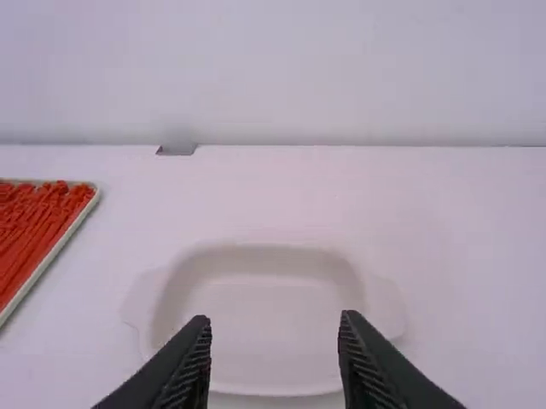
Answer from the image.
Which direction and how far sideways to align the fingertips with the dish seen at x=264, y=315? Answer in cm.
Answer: left: 1.0 centimeters
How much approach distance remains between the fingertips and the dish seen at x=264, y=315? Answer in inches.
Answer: about 6.8 inches
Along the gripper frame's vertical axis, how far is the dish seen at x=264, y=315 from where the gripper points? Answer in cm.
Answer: down: 15.9 centimeters
